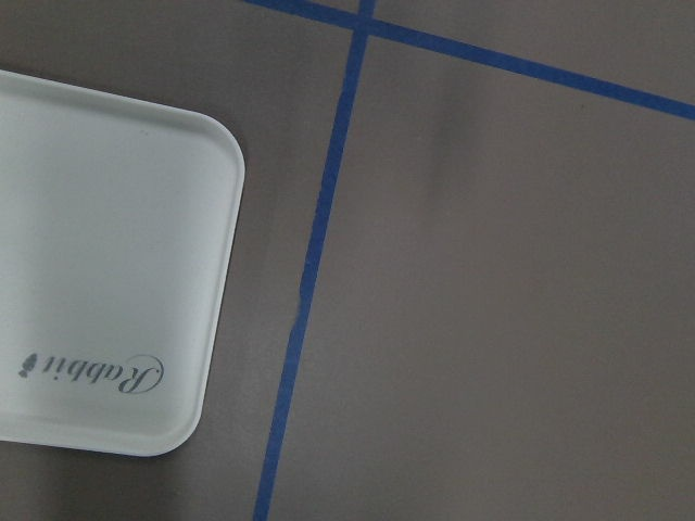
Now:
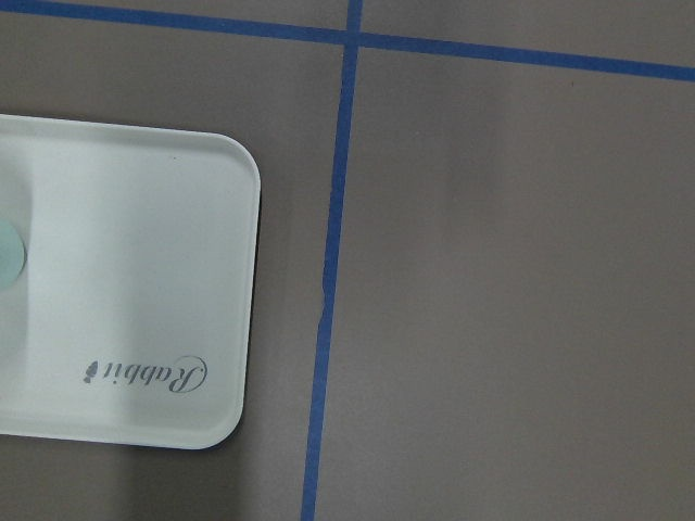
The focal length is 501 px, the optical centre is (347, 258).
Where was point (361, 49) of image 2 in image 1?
[371, 38]
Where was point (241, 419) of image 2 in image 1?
[197, 426]
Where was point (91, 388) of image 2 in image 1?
[28, 383]
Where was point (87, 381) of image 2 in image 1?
[23, 375]
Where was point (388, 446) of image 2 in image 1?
[349, 459]
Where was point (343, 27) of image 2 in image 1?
[355, 10]
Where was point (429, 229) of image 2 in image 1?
[418, 242]
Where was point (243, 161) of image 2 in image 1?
[226, 145]
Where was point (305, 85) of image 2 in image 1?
[305, 68]
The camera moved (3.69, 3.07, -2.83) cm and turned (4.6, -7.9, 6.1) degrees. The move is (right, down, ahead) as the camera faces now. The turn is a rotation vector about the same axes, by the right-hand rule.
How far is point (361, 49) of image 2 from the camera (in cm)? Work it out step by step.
In image 1: (371, 38)
Lens distortion: small
Corrected for the turn = (371, 38) rotated by (-4.6, 7.9, -6.1) degrees = (418, 77)
Disparity in x = 418 - 361 = 57 px
Pixels from centre = 418 - 347 = 71 px
Depth = (focal length * move right - pixels from centre * move ahead) / disparity = (501 * 3.69 - 71 * (-2.83)) / 57 = (1848.69 - (-200.93)) / 57 = 2049.62 / 57 = 36.0 cm
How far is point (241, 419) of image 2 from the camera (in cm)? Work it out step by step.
In image 1: (197, 426)
Lens distortion: small
Corrected for the turn = (197, 426) rotated by (-4.6, 7.9, -6.1) degrees = (287, 478)
Disparity in y = 478 - 419 = 59 px
Pixels from centre = 478 - 258 = 220 px
Depth = (focal length * move down - pixels from centre * move ahead) / disparity = (501 * 3.07 - 220 * (-2.83)) / 59 = (1538.07 - (-622.6)) / 59 = 2160.67 / 59 = 36.6 cm
